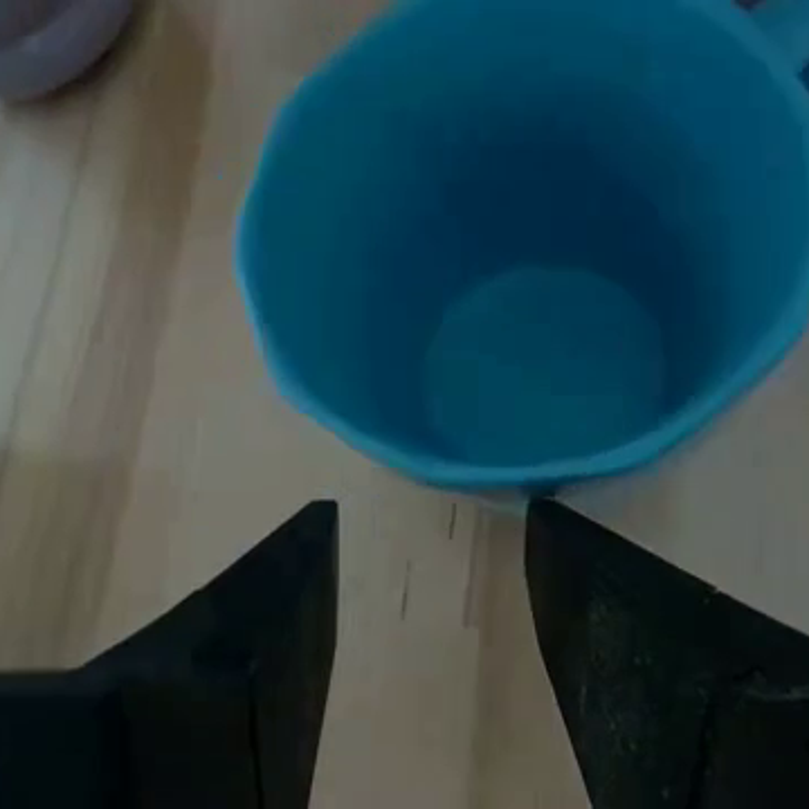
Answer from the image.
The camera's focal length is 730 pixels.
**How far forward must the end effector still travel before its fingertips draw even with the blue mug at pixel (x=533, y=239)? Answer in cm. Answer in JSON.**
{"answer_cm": 9.0}

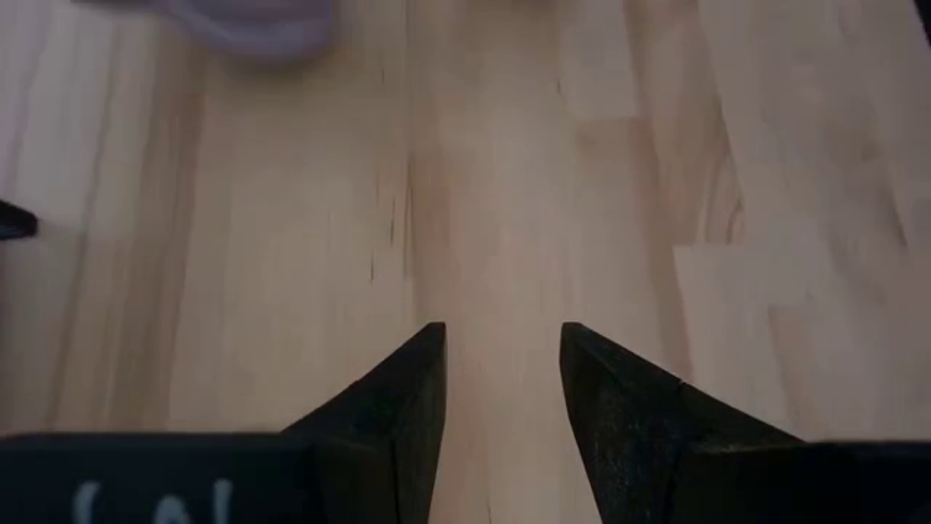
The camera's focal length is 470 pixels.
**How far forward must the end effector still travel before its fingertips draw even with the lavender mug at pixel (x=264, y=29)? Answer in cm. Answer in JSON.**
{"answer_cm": 14.3}

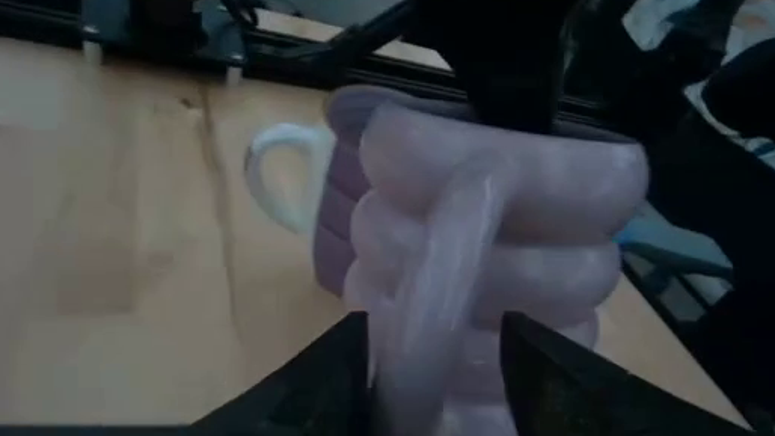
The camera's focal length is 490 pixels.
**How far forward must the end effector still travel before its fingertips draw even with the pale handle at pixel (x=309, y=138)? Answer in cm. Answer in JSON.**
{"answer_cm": 15.1}

